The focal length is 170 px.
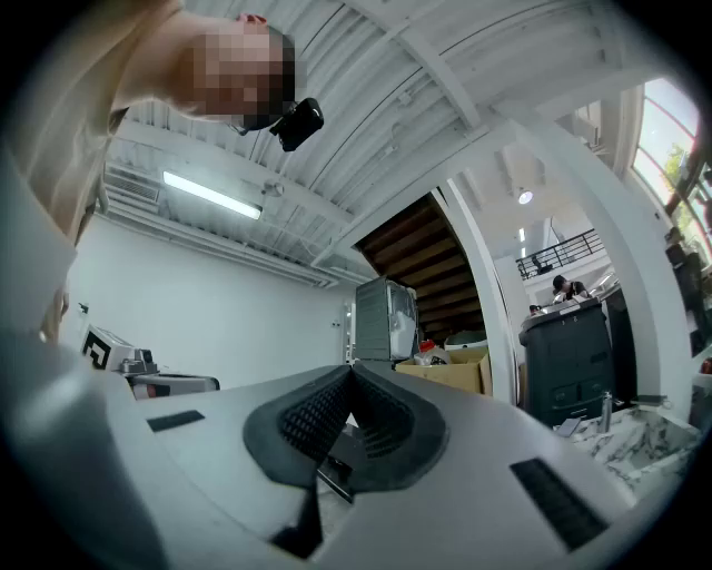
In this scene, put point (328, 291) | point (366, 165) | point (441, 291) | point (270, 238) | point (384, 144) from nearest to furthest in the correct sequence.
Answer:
point (384, 144) < point (366, 165) < point (441, 291) < point (270, 238) < point (328, 291)

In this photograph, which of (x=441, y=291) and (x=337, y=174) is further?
(x=441, y=291)

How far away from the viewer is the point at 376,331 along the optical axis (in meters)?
1.62

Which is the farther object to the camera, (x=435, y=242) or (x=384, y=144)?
(x=435, y=242)

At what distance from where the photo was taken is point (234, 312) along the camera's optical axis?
2.31 metres

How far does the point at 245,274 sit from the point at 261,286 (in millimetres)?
363

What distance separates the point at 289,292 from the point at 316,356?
4.315 feet

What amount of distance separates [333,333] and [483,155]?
11.536ft

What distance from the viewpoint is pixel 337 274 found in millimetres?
3080

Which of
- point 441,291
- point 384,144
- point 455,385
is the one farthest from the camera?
point 441,291

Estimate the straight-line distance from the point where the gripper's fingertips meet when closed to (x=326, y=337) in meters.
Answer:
3.33

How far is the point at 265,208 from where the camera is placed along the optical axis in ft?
6.59

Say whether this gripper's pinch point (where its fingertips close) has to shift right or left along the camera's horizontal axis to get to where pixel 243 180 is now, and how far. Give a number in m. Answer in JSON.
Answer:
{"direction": "left", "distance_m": 1.307}

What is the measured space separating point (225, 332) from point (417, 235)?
3.09m

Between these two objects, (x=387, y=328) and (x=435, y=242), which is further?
(x=435, y=242)

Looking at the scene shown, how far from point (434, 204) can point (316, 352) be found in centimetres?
299.7

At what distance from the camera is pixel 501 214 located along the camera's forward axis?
286.0cm

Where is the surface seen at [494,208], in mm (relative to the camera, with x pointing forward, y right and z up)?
(2780, 2969, 1564)

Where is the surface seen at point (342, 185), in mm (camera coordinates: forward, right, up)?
(1751, -140, 1104)

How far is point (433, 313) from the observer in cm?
275.4

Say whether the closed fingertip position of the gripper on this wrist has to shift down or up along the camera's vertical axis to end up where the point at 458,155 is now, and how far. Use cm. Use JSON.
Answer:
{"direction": "up", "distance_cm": 112.7}

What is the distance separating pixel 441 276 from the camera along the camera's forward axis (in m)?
2.29

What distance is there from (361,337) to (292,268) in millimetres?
1719

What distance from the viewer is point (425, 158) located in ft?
4.21

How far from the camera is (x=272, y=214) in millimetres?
2110

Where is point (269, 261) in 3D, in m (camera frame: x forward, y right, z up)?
(2.542, -1.370, 0.347)

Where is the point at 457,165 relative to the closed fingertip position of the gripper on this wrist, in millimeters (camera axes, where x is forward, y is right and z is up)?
(1059, 919, 1087)
